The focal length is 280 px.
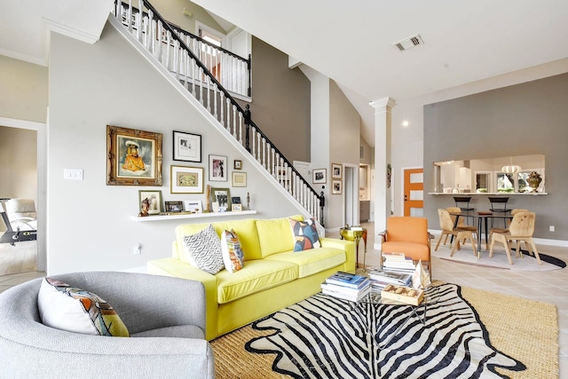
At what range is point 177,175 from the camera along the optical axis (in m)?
3.98

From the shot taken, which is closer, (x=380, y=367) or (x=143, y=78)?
(x=380, y=367)

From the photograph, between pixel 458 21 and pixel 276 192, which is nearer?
pixel 458 21

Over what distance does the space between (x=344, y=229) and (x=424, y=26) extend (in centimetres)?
254

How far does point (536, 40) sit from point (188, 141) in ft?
14.8

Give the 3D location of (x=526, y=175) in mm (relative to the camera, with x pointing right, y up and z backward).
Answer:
(5453, 319, -6281)

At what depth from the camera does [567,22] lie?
2.91m

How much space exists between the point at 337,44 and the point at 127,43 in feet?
8.78

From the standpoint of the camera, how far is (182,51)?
4.58m

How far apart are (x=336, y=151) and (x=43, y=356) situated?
7.41 m

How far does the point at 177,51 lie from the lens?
14.5 ft

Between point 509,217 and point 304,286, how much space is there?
4175mm

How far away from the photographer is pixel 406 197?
9266 millimetres

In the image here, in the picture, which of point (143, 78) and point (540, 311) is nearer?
point (540, 311)

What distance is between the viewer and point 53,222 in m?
3.03

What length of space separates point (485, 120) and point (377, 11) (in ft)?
18.2

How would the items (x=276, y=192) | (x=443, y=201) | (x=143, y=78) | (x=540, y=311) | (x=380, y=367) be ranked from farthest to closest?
(x=443, y=201) → (x=276, y=192) → (x=143, y=78) → (x=540, y=311) → (x=380, y=367)

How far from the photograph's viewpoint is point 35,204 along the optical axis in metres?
3.90

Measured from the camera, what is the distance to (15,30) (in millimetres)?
3098

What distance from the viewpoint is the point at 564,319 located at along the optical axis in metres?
2.50

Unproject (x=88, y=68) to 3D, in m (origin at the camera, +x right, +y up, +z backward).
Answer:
(-2.29, 1.41, -3.27)

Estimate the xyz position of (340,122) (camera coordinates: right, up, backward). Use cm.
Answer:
(159, 190, -788)

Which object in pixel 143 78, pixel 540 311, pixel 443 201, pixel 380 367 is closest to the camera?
pixel 380 367
